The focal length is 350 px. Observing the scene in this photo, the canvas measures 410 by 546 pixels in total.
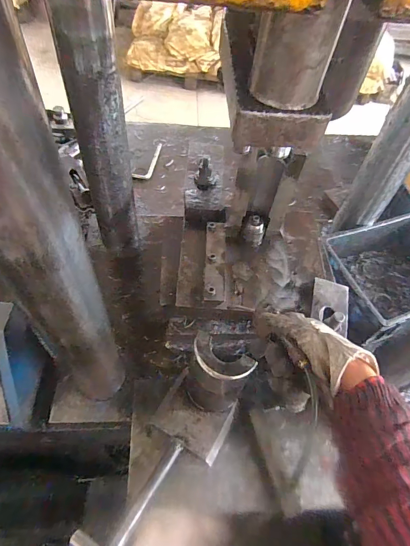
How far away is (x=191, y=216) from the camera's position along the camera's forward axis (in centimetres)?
79.7

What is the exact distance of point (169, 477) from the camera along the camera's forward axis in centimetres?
67.3

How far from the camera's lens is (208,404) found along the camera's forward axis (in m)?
0.73

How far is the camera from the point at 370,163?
2.792 feet

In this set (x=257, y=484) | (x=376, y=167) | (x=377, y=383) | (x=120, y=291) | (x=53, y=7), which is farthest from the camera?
(x=120, y=291)

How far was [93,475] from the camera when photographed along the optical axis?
4.791 ft

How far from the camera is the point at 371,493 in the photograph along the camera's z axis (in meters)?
0.35

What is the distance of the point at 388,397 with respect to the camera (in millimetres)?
390

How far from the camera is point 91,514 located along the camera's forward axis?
1358 mm

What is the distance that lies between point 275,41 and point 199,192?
62.2 centimetres

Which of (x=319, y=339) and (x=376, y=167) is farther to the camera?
(x=376, y=167)

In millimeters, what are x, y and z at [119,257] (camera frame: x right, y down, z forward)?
(-243, -43, 980)

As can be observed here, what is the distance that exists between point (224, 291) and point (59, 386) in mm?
409

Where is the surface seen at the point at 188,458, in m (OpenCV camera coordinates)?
(-0.033, 0.369, 0.690)

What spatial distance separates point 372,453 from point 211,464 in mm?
401

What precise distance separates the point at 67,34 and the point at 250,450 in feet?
2.73

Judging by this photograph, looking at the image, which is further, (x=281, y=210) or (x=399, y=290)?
(x=399, y=290)

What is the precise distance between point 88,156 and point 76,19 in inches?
9.69

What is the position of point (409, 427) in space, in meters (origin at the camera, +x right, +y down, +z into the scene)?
(0.218, 0.165, 0.369)

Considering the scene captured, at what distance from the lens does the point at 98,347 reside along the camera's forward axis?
58.3 centimetres

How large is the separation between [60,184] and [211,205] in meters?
0.49

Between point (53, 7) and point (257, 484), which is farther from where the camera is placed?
point (257, 484)

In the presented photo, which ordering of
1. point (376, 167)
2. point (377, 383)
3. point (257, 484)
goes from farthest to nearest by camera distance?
point (376, 167) → point (257, 484) → point (377, 383)
